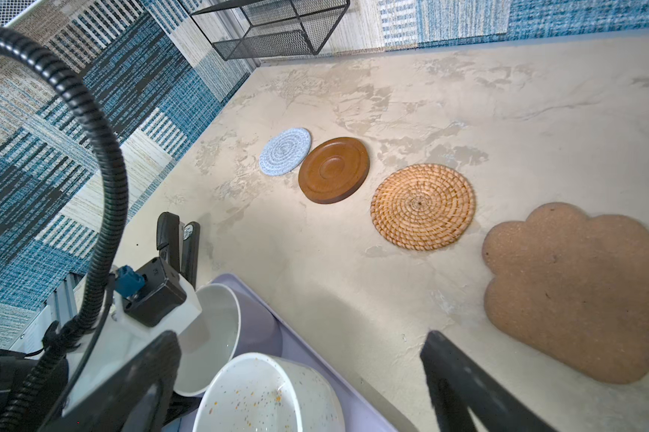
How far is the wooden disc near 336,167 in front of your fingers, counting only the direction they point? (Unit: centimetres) 29.7 cm.
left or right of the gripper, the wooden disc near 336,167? Right.
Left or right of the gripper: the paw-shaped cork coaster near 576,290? Right.
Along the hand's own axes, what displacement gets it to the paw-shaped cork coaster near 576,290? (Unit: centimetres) Right 21.4 cm, down 5.6 cm, forward 8.2 cm.
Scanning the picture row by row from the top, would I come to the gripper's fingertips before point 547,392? Yes.
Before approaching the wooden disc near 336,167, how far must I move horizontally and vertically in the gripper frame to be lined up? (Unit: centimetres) Right 5.7 cm, down 3.7 cm.
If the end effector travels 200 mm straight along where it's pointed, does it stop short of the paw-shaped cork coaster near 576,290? No.
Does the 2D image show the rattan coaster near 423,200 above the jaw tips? Yes.
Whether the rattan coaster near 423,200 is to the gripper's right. Yes.
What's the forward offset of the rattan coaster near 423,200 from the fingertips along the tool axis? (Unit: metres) 0.196 m.
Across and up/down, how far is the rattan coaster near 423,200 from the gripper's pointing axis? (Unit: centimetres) Right 14.3 cm, down 3.9 cm.
